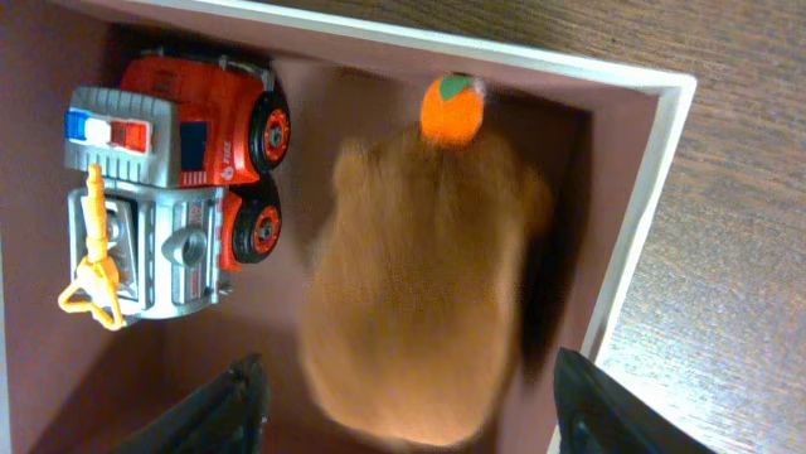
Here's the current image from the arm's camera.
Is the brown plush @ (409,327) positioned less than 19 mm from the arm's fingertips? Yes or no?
no
